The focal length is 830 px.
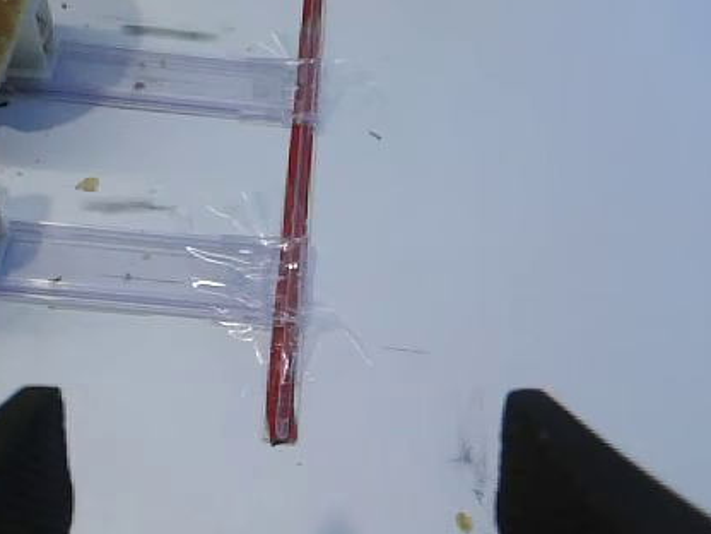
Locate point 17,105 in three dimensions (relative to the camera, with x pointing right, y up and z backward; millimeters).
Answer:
(-155, 74, -371)

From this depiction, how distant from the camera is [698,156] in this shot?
409 mm

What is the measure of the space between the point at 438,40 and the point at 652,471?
0.760 ft

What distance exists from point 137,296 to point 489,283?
144mm

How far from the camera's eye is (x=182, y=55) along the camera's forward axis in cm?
40.3

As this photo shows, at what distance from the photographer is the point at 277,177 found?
36.9 centimetres

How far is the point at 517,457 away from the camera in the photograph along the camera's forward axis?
11.3cm

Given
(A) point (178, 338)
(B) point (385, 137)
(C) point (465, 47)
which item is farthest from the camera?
(C) point (465, 47)

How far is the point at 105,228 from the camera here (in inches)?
13.45

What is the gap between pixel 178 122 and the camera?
37.9 cm

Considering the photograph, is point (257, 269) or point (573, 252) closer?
point (257, 269)

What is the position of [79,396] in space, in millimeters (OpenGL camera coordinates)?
(-101, -47, -301)

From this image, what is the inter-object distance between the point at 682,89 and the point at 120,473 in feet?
1.076

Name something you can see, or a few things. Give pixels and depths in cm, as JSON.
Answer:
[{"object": "bench", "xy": [552, 144], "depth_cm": 40.1}]

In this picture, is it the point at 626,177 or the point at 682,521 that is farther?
the point at 626,177

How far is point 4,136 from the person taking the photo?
14.21 inches

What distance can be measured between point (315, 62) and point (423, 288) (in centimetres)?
13.7

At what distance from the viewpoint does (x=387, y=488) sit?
29.9 centimetres
